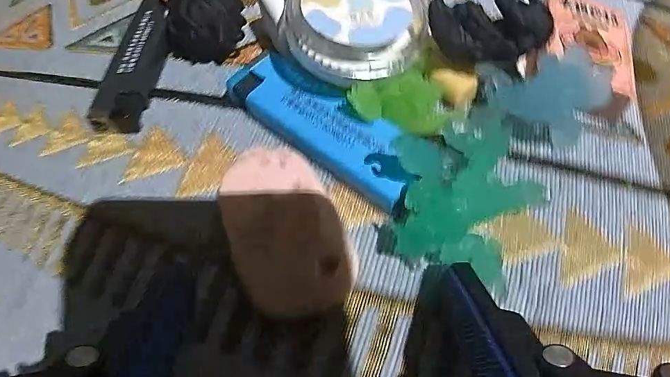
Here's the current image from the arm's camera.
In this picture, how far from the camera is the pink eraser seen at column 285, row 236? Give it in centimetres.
12.4
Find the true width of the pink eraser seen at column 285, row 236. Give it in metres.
0.034
